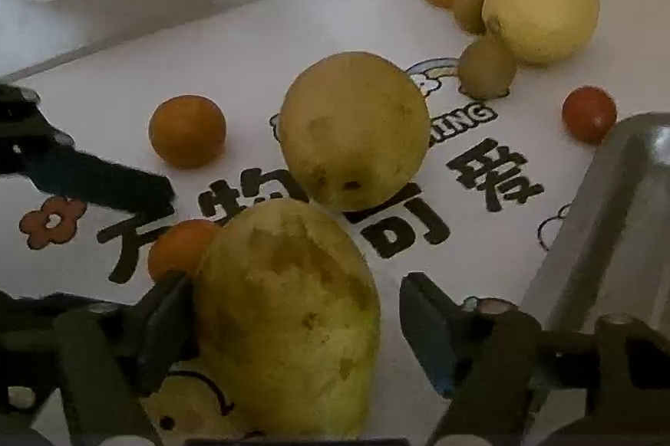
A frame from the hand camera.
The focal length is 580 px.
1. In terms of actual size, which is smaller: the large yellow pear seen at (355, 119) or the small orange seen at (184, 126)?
the small orange
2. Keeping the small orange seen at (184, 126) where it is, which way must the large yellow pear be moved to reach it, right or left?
left
